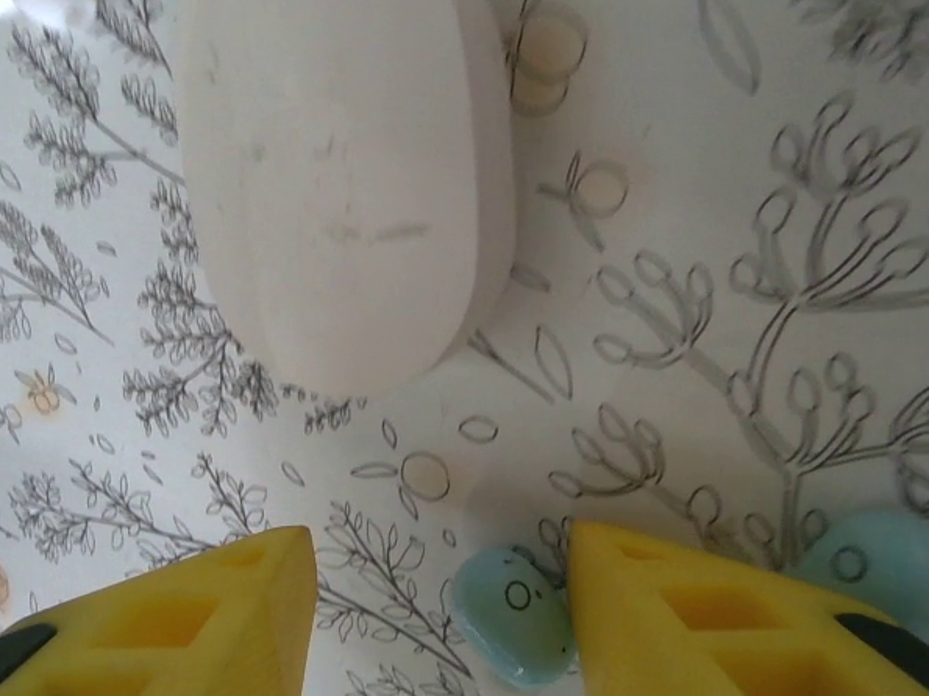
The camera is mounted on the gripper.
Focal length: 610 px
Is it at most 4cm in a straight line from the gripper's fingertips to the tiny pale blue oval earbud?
yes

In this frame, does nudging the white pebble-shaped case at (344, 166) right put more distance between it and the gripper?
no

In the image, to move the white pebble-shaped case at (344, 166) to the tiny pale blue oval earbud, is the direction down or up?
down

